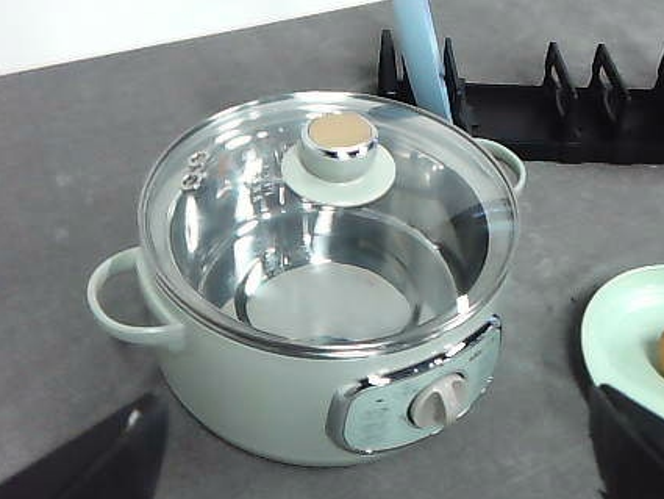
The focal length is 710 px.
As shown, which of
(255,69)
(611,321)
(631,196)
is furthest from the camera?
(255,69)

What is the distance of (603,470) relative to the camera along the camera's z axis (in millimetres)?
117

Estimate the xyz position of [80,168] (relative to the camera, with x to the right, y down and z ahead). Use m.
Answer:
(-0.239, -0.078, 0.700)

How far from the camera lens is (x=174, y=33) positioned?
34.32 inches

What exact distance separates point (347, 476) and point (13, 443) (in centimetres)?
22.3

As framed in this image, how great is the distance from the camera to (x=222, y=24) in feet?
2.931

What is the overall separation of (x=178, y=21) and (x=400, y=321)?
1.700 ft

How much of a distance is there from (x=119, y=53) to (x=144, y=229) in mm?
480

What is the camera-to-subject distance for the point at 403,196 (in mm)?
555

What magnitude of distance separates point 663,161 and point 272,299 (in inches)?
17.68

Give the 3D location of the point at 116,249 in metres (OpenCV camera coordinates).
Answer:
(-0.184, 0.000, 0.626)

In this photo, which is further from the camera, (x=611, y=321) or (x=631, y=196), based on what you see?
(x=631, y=196)

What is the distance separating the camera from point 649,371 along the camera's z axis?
0.538 m

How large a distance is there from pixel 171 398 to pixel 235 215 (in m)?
0.139

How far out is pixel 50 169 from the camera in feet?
2.293

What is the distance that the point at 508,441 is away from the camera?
0.495m

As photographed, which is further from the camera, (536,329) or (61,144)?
(61,144)

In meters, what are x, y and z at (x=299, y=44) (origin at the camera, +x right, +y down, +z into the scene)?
(-0.040, -0.253, 0.877)

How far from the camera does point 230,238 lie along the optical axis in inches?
21.06

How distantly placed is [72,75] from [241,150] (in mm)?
383

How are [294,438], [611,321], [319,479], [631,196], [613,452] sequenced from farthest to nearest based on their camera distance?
[631,196] > [611,321] > [319,479] > [294,438] > [613,452]

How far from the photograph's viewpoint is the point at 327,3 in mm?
944

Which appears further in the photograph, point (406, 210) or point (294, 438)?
point (406, 210)
